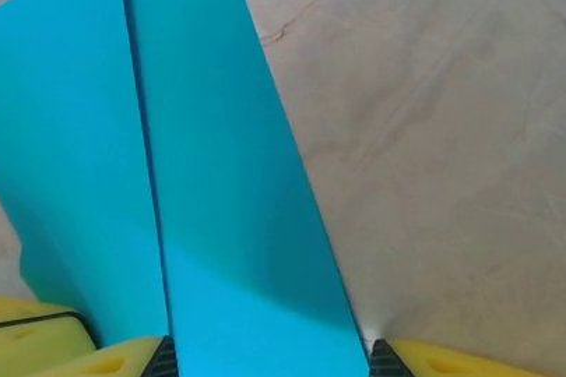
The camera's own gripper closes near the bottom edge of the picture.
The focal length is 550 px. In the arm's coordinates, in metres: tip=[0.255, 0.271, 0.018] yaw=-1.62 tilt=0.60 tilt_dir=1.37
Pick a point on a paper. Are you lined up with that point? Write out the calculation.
Paper: pixel (207, 212)
Spot straight below the gripper: (305, 334)
Offset right in the image ≈ -0.021 m
Offset up in the image ≈ 0.019 m
Image right, in the arm's axes = (cos(yaw), sin(yaw)) = (cos(-1.62), sin(-1.62)) = (-0.049, -0.999)
Image up, in the arm's axes = (-sin(yaw), cos(yaw)) = (0.999, -0.049)
Move = offset right · image right + offset up · image up = -0.021 · (-0.049, -0.999) + 0.019 · (0.999, -0.049) = (0.020, 0.020) m
Target = tip + move = (0.255, 0.271) + (0.020, 0.020) = (0.275, 0.291) m
Length of the move = √(0.020² + 0.020²) = 0.028 m
Lined up (within 0.02 m)? 0.028 ≥ 0.02, so no
